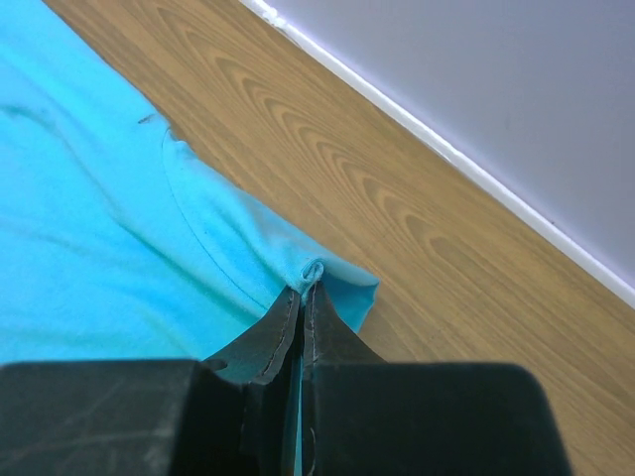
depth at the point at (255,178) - 28 cm.
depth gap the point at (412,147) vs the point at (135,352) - 9 cm.
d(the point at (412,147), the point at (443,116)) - 3 cm.
